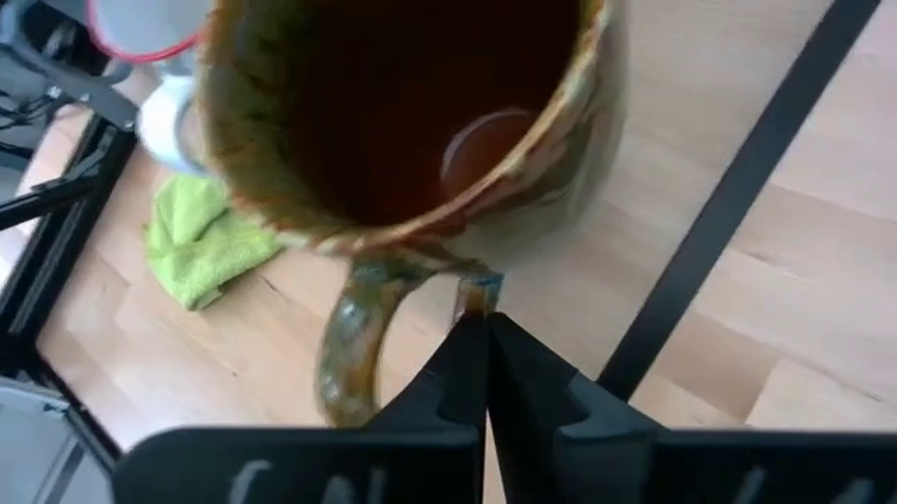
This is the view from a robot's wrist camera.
**Question:** what's the side-to-side gap from the fingers to the brown mug
Use mm. Roughly is fine. Answer in a sentence.
**Answer:** Centering the tool tip on the brown mug calls for a sideways translation of 5 millimetres right.

**Question:** What depth does the camera see the brown mug at? Use mm. Roughly is fine. Answer in a sentence.
**Answer:** Relative to the camera, the brown mug sits at a depth of 88 millimetres.

**Question:** How much higher or lower than the tool line is the brown mug, as seen by the wrist camera? Use mm. Roughly is fine. Answer in a sentence.
**Answer:** Seen from the wrist camera, the brown mug sits off the gripper axis vertically, at 35 millimetres up.

